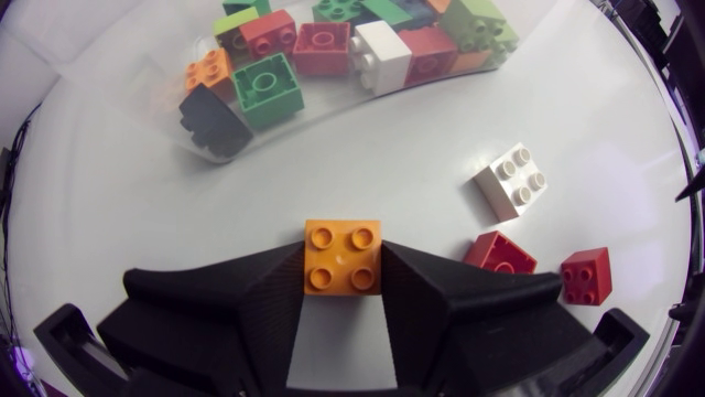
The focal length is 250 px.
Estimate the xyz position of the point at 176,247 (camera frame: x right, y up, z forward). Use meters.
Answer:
(-0.096, -0.039, 0.119)

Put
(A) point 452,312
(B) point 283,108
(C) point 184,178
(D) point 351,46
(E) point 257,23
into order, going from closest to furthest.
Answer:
(A) point 452,312 → (E) point 257,23 → (D) point 351,46 → (B) point 283,108 → (C) point 184,178

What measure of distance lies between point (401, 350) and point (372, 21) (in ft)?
0.38

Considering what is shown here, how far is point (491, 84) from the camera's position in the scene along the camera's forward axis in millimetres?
150

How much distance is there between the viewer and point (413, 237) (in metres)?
0.12

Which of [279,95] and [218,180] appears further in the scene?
[218,180]

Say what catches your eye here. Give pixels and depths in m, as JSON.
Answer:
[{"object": "orange brick", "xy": [343, 248], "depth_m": 0.099}]

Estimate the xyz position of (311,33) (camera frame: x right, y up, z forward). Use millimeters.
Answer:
(-11, 51, 76)

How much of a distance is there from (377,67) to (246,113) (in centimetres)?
6.5

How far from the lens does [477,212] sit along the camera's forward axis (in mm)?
121

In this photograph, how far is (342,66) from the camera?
10.1cm

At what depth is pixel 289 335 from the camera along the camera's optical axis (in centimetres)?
7.3

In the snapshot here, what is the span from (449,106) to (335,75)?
3.18 inches

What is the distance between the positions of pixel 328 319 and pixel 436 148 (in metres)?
0.11

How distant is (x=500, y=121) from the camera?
5.50 inches

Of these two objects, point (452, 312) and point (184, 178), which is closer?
point (452, 312)

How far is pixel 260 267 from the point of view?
2.40 inches

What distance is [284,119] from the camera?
121 mm
